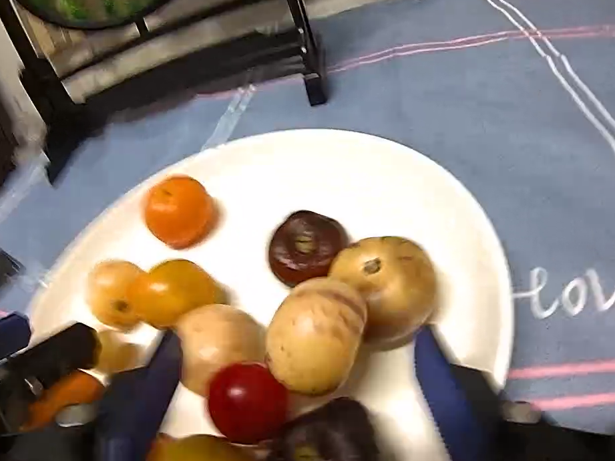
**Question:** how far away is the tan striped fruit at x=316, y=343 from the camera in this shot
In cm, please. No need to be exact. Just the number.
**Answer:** 13

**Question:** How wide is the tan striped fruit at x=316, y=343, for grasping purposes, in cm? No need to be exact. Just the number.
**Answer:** 3

